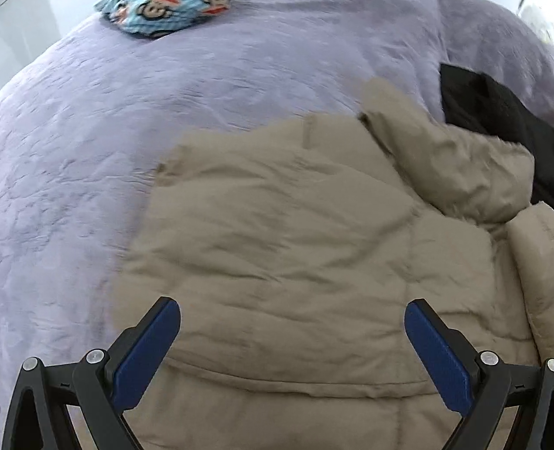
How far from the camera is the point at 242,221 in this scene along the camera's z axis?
0.559 ft

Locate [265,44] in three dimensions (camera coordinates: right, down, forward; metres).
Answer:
(-0.023, -0.306, 0.384)

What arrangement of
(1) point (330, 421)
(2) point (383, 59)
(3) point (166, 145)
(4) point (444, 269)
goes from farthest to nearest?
(2) point (383, 59)
(3) point (166, 145)
(4) point (444, 269)
(1) point (330, 421)

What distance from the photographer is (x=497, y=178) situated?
20.3 cm

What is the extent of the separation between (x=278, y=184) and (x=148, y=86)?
273mm

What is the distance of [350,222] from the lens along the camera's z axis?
0.577 feet

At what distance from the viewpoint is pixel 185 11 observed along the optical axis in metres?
0.38

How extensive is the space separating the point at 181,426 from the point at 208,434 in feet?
0.06

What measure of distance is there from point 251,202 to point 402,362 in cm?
14.5

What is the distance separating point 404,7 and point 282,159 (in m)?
0.68

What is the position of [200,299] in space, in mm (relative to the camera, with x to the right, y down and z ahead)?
(-44, 43, 146)

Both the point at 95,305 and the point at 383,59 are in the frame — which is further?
the point at 383,59

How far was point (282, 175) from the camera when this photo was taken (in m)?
0.19

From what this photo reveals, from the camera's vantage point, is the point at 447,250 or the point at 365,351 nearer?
the point at 365,351

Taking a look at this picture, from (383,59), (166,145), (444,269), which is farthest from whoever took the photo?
(383,59)

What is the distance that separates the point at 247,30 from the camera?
0.41 metres

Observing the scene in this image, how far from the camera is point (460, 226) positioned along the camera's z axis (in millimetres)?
196

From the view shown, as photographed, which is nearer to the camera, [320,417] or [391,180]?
[320,417]

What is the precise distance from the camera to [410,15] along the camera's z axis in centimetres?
47.6

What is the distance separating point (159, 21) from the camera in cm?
37.7

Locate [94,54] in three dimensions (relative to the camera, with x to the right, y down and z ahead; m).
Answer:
(-0.357, -0.323, 0.350)

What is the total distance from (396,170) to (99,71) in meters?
0.47

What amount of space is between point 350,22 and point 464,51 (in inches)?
13.64
